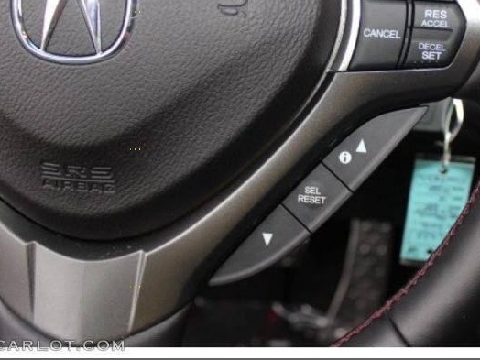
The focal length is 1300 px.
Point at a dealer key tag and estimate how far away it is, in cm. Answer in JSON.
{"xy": [437, 194], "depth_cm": 67.2}
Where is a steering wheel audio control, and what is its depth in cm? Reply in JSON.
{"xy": [319, 194], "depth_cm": 55.2}
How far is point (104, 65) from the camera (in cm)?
52.9
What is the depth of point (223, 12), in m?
0.533
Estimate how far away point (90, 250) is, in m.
0.550
